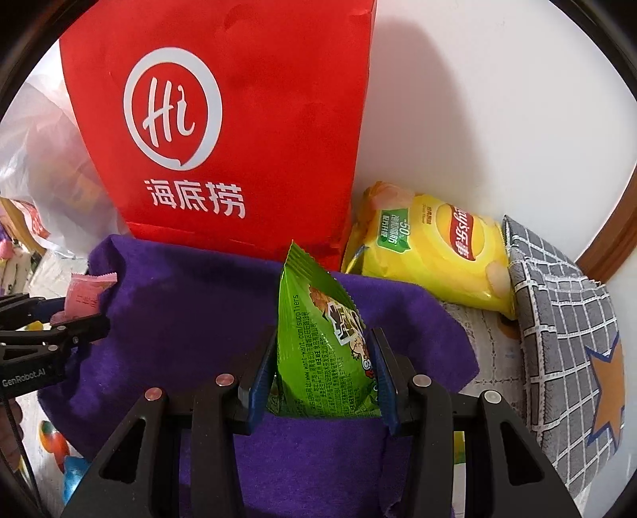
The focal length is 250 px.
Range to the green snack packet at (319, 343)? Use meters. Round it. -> Roughly 0.09 m
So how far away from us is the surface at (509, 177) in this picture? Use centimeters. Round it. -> Roughly 21 cm
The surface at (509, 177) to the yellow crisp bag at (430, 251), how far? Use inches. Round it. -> Roughly 6 in
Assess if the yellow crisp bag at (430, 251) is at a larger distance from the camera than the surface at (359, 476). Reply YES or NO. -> YES
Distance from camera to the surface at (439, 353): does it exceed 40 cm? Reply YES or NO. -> NO
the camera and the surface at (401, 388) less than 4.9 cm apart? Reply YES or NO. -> NO
